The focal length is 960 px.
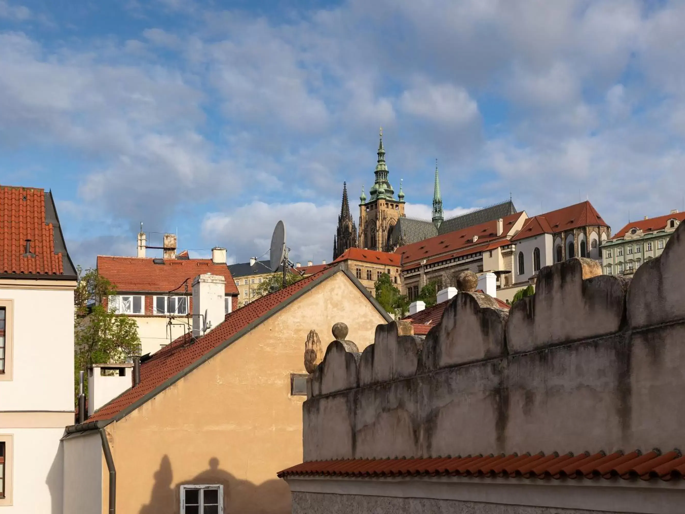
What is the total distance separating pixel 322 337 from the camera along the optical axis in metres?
20.6

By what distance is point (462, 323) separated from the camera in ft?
32.8

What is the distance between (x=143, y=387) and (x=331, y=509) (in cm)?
927

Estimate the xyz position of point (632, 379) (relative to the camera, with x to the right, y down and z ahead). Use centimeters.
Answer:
(223, 94, 738)

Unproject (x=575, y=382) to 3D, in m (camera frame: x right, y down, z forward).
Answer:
(1.96, 1.05, 8.05)

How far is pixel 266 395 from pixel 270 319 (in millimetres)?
1578

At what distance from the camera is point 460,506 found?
941 centimetres

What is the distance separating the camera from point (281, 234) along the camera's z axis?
80.4ft

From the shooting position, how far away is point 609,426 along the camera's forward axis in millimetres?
7638

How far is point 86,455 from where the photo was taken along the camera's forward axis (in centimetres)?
1994

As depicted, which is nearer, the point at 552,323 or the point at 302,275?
the point at 552,323

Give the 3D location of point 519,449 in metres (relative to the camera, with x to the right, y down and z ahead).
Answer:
(1.63, 1.78, 8.87)

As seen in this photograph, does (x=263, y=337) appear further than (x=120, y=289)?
No

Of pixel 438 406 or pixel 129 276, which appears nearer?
pixel 438 406

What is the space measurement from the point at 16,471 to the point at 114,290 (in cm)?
3625

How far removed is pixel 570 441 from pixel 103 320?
45366 mm

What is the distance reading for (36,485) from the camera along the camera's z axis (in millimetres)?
21775

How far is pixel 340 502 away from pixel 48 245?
41.8 feet

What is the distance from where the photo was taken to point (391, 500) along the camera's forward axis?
1106cm

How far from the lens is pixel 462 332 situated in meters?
9.99

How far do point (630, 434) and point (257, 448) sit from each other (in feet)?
44.0

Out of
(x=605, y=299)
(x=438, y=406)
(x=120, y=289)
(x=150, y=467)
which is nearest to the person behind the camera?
(x=605, y=299)

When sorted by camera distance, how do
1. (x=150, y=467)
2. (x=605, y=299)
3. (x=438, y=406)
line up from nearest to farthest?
(x=605, y=299) < (x=438, y=406) < (x=150, y=467)
